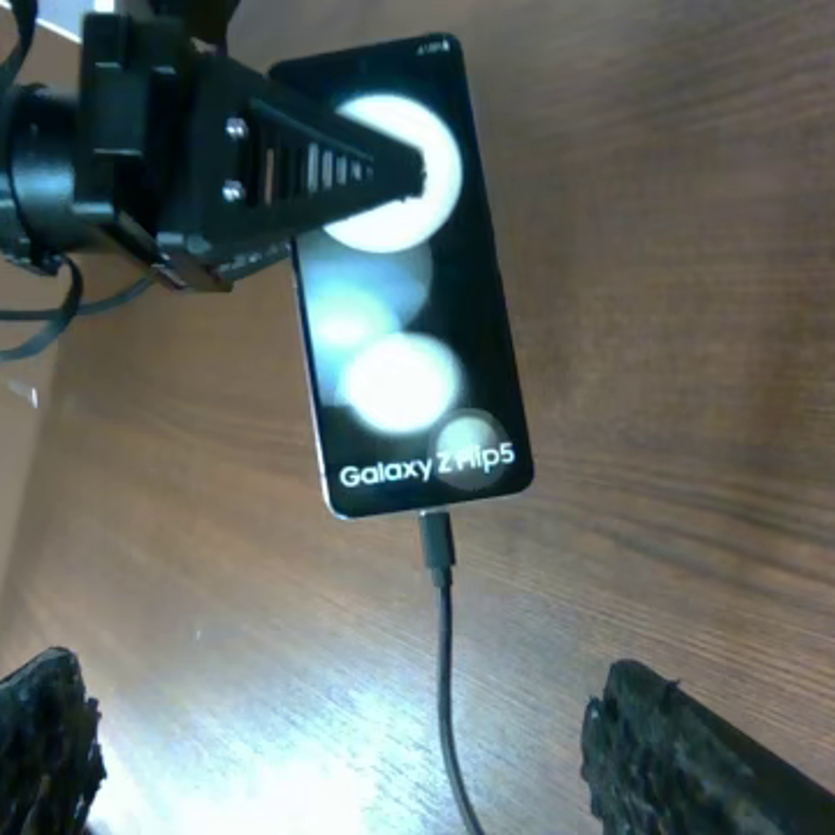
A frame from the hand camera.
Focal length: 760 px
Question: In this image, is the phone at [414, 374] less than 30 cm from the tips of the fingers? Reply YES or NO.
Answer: YES

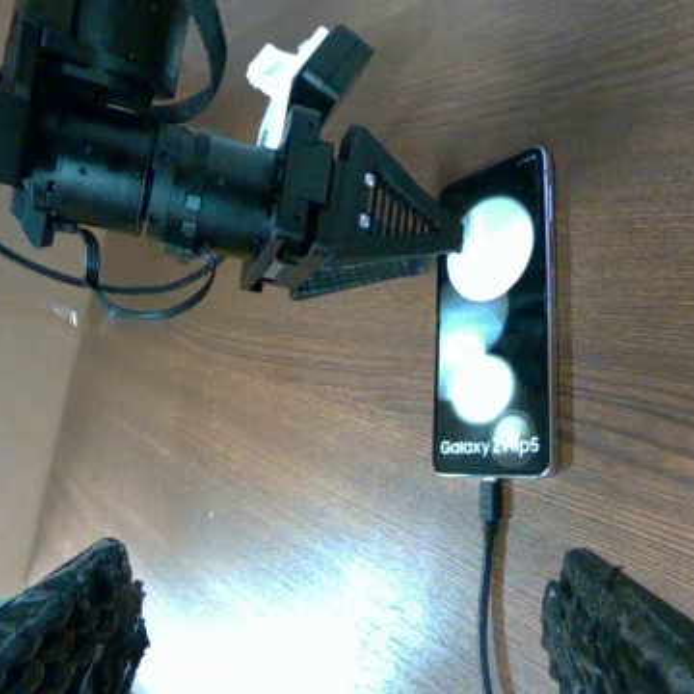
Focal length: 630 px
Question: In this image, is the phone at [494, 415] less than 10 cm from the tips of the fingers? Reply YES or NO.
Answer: NO

